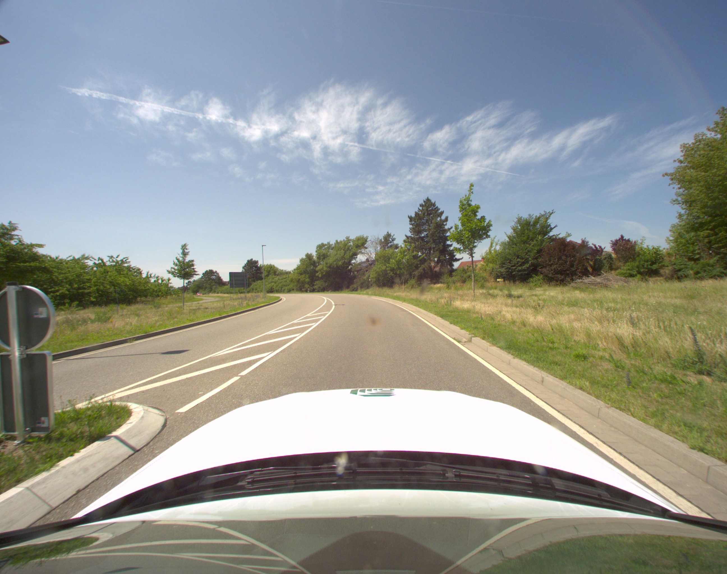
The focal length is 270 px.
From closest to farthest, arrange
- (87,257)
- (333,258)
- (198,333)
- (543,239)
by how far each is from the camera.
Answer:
(198,333) → (543,239) → (87,257) → (333,258)

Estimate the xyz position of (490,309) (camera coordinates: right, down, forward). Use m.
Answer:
(4.76, 0.94, 10.57)

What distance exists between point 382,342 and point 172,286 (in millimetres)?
46024

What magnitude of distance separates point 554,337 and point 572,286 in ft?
45.5

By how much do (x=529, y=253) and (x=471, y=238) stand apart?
1726cm

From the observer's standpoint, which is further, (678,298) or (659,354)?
(678,298)

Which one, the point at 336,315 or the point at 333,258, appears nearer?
the point at 336,315

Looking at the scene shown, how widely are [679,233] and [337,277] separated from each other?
4859 centimetres

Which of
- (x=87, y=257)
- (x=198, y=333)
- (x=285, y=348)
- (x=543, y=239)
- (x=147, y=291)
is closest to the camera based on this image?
(x=285, y=348)

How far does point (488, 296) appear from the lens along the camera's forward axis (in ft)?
48.6

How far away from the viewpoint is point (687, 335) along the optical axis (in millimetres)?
4050

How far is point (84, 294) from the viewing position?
3320 centimetres

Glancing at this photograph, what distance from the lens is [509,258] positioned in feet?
104

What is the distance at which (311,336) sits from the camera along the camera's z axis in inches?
313

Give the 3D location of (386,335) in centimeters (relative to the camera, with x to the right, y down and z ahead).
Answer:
(53, 145, 801)

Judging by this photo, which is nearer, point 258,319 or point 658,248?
point 258,319

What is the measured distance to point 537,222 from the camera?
3249 centimetres

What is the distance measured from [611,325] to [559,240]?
25.8 metres

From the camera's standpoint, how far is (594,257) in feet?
86.7

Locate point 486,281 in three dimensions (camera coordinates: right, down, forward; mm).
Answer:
(14492, -436, 33440)

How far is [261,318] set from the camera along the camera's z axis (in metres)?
13.7

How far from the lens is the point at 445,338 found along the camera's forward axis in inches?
293

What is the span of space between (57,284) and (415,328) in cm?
4252
